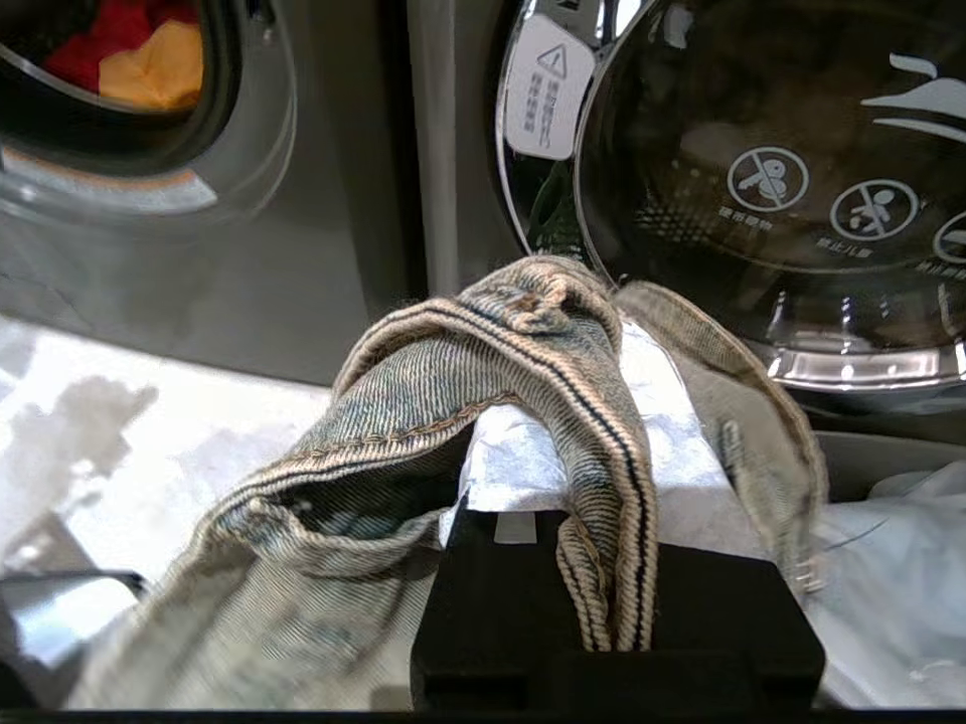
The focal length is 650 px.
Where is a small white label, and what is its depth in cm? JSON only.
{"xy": [552, 61], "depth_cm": 40.6}
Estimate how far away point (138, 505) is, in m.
0.84
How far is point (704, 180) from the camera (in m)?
0.46
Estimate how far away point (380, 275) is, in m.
0.70
